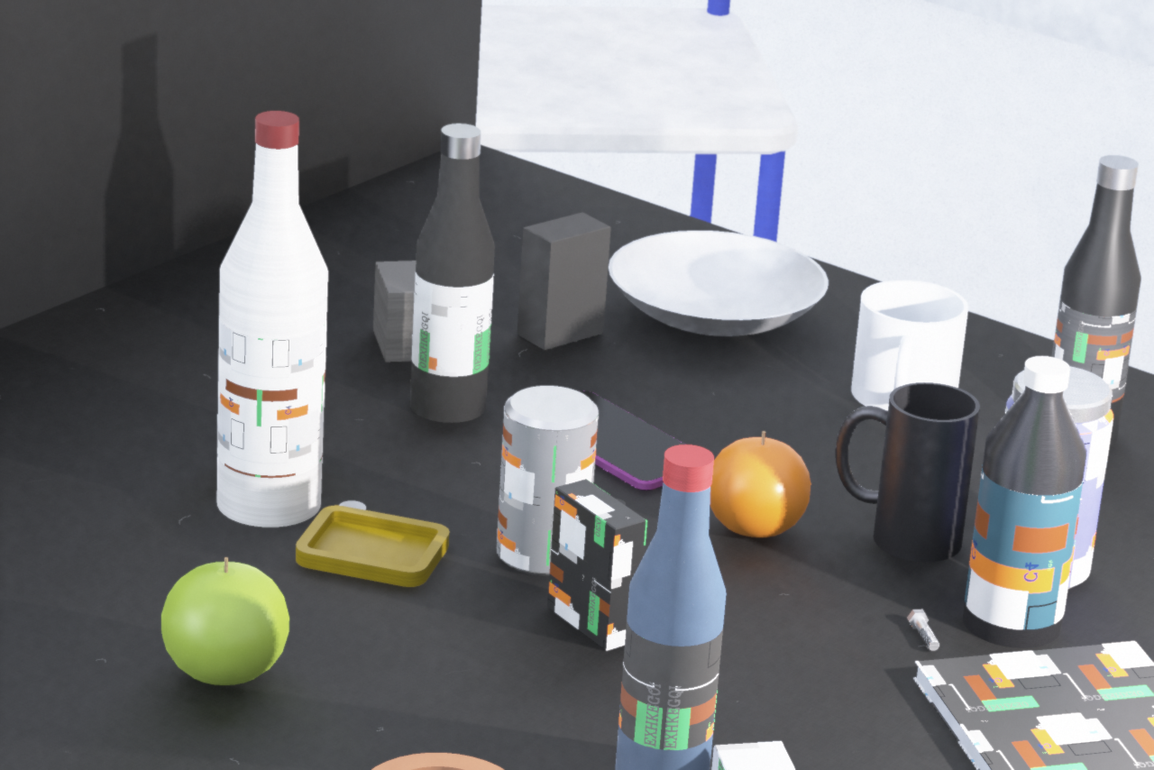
Work out how far the bowl at x=718, y=281 is from the mug at x=907, y=338. A rough figure will do. Don't use digits. twenty-eight centimetres
What's the 3D distance point x=308, y=297 to the bottle at x=1103, y=286? A rough figure will do. Don't use digits. sixty-three centimetres
Measure how far point x=1153, y=700 and point x=834, y=646 are from each other. A rough figure will do. Don't use digits. twenty-two centimetres
